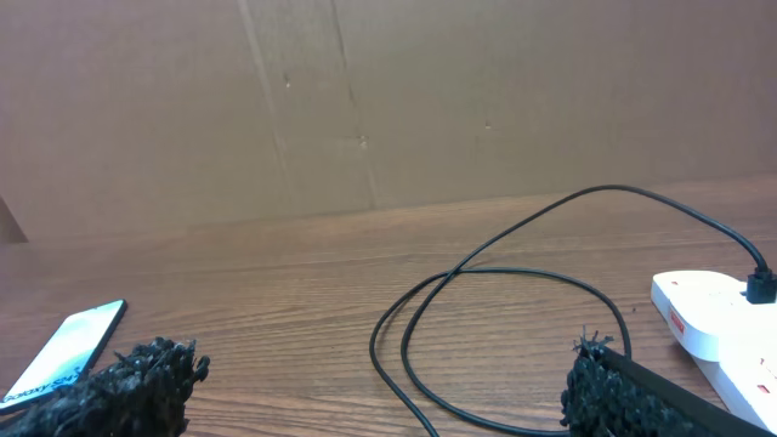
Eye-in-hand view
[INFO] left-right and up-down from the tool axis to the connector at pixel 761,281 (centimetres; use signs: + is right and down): 24.0, 7.0
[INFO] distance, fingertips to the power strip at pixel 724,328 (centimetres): 27.7
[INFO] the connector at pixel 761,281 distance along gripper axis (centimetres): 14.0
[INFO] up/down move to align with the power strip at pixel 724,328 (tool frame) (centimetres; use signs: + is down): 10.2
